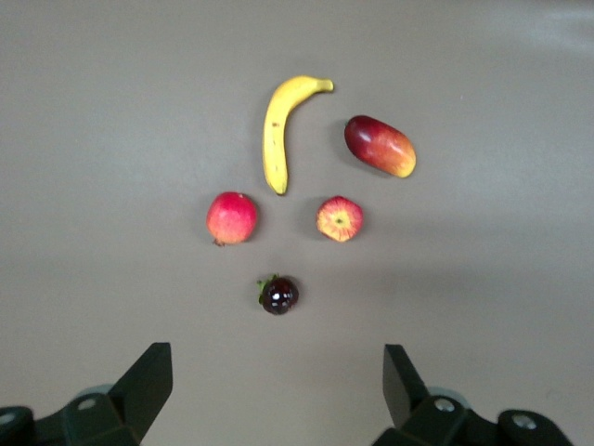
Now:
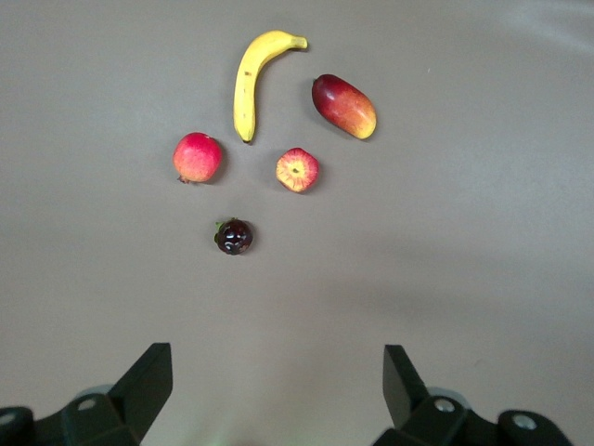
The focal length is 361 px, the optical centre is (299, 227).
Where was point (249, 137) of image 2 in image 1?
[283, 190]
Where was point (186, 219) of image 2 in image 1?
[224, 282]
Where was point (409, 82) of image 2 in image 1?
[443, 111]
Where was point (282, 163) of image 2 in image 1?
[325, 215]
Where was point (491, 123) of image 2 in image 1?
[533, 143]
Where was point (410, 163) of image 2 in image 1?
[454, 194]
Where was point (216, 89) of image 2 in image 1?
[242, 142]
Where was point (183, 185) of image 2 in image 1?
[219, 248]
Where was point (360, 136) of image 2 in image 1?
[401, 174]
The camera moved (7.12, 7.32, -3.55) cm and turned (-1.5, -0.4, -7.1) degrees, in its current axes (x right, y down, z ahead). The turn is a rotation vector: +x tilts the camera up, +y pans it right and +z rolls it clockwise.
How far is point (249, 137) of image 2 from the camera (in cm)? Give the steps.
In image 1: (283, 190)
Lens distortion: small
Without the rotation = (283, 190) rotated by (1.5, 0.4, 7.1) degrees = (291, 179)
Disparity in x = 291 − 249 = 42 px
Pixels from centre = 291 − 299 = -8 px
Depth = (focal length × move right − pixels from centre × move ahead) ÷ disparity = (361 × 7.12 − (-8) × (-3.55)) ÷ 42 = (2570.32 − 28.4) ÷ 42 = 2541.92 ÷ 42 = 60.5 cm
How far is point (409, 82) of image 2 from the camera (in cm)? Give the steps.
In image 1: (443, 111)
Lens distortion: small
Without the rotation = (443, 111) rotated by (1.5, 0.4, 7.1) degrees = (461, 119)
Disparity in x = 461 − 409 = 52 px
Pixels from centre = 461 − 299 = 162 px
Depth = (focal length × move right − pixels from centre × move ahead) ÷ disparity = (361 × 7.12 − 162 × (-3.55)) ÷ 52 = (2570.32 − (-575.1)) ÷ 52 = 3145.42 ÷ 52 = 60.5 cm
